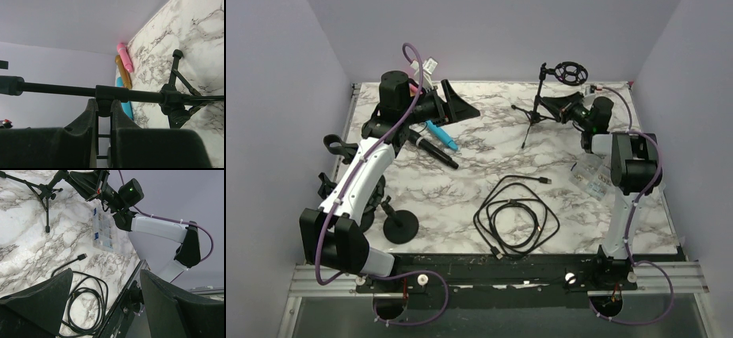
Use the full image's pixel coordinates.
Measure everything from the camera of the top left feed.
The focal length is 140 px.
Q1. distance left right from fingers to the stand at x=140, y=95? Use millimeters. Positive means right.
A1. 39

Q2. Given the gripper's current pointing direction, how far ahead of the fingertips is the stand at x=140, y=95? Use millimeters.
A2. 15

